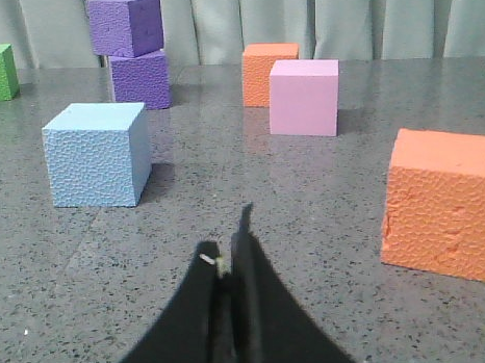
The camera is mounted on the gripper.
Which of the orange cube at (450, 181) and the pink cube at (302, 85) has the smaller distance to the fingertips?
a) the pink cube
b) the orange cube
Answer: b
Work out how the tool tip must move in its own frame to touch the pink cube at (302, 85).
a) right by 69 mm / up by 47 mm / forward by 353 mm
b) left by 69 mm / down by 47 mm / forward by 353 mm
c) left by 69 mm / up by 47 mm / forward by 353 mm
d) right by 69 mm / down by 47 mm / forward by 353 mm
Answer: d
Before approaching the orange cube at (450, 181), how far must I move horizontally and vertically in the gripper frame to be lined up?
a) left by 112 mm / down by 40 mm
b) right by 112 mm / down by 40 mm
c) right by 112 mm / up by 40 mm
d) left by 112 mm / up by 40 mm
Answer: b
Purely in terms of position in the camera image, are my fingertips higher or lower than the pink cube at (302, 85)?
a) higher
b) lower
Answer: b
